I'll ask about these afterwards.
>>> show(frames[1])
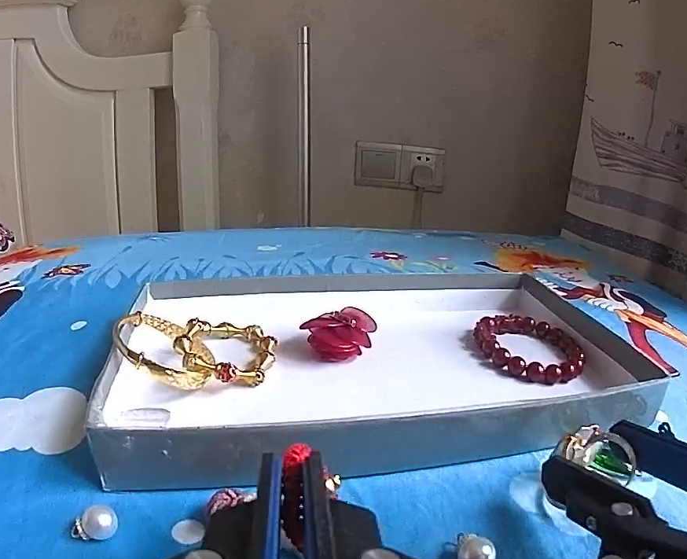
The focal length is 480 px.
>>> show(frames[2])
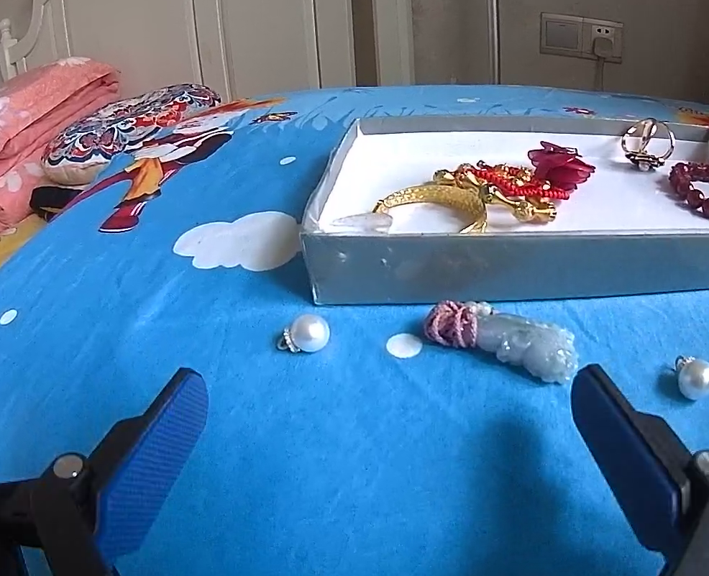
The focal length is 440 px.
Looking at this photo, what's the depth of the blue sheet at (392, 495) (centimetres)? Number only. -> 11.0
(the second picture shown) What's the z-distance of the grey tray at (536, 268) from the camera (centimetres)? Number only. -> 15.6
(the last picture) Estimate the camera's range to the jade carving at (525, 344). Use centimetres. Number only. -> 13.4
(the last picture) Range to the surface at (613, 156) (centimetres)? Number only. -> 27.4
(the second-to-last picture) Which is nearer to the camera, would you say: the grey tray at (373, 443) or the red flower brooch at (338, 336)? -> grey tray
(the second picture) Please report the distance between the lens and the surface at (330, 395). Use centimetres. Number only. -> 14.2
